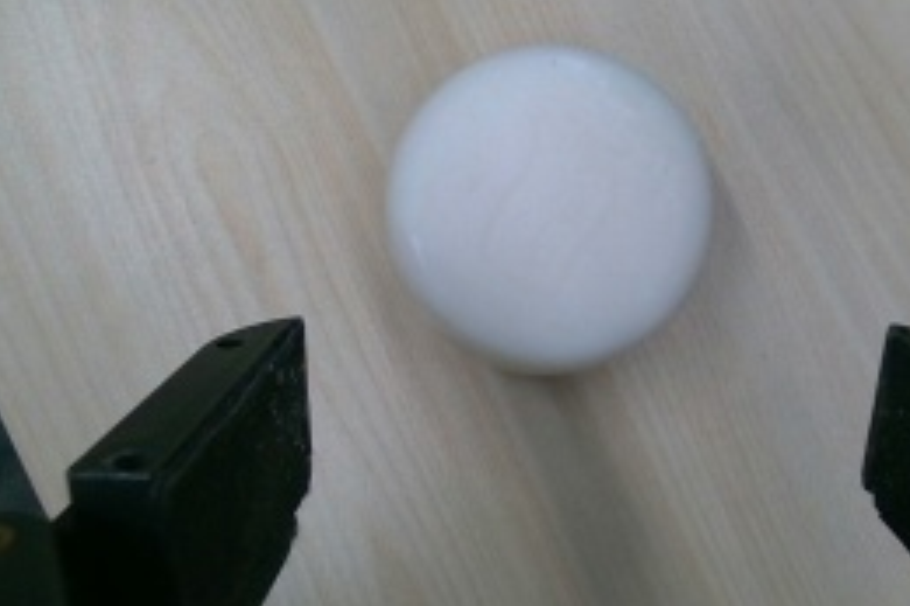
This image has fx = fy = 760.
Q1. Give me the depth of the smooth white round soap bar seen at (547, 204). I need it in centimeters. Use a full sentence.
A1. Measured from the camera, the smooth white round soap bar seen at (547, 204) is 14.7 centimeters away.

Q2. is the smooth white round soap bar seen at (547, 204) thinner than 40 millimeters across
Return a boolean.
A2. False

